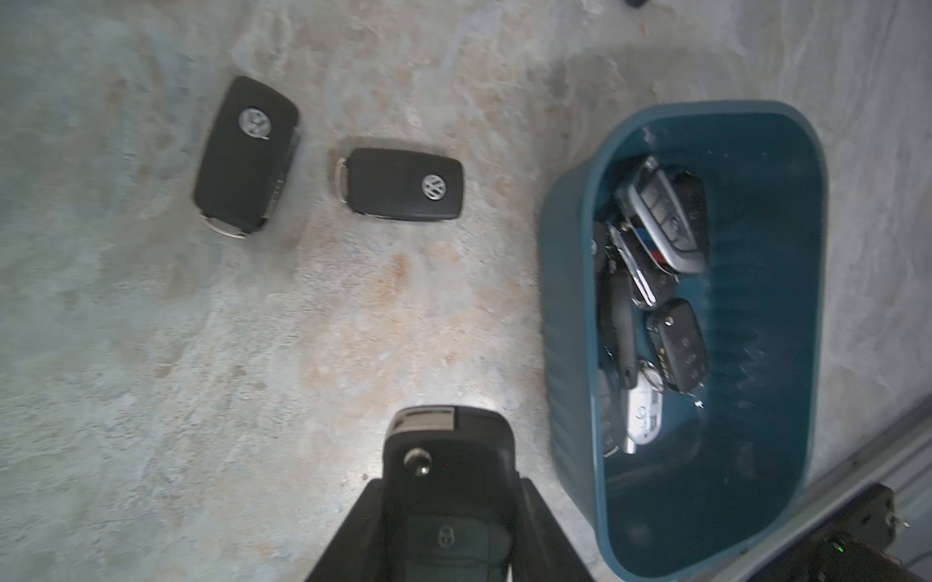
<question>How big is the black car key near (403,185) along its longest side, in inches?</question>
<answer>2.7 in</answer>
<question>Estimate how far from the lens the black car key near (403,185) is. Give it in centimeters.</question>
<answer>17.1 cm</answer>
